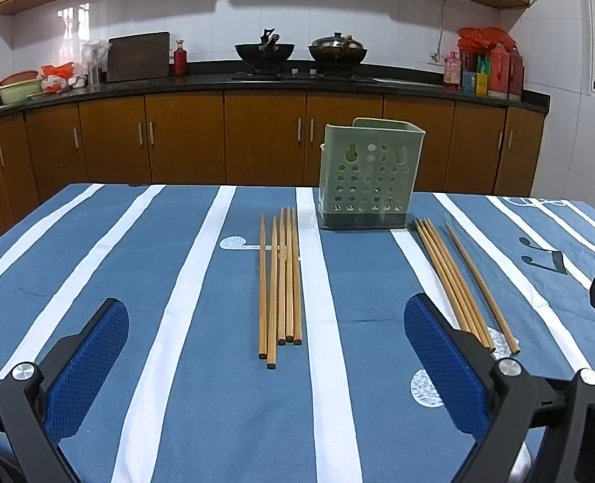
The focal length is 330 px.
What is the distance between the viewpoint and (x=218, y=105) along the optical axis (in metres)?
1.375

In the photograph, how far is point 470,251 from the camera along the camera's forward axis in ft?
1.359

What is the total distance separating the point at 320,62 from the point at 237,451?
176.4cm

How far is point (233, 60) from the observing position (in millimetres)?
1755

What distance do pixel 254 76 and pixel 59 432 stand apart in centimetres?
166.4

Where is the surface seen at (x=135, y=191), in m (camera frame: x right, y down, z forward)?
(-0.284, -0.084, 0.530)

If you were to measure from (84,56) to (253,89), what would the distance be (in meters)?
1.197

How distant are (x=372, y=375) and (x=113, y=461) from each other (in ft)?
0.648

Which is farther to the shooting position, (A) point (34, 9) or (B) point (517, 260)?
(A) point (34, 9)

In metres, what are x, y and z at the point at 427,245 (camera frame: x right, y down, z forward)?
(0.171, 0.008, 0.415)

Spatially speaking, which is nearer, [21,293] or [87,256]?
[21,293]

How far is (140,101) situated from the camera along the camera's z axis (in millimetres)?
1315

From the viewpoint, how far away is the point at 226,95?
53.51 inches

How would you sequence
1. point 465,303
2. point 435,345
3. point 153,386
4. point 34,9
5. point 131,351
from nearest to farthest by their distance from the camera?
point 435,345, point 153,386, point 131,351, point 465,303, point 34,9

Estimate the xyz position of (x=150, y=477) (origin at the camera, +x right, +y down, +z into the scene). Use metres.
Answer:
(-0.084, 0.150, 0.153)

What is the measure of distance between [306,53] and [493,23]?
1473 mm

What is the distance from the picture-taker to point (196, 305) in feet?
0.993

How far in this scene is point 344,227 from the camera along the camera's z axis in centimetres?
45.5

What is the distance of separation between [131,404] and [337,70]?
69.36 inches

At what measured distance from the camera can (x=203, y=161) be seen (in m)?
1.501

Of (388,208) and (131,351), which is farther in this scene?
(388,208)

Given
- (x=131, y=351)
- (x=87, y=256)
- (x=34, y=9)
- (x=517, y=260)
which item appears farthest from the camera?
(x=34, y=9)

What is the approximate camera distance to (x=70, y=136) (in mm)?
1340
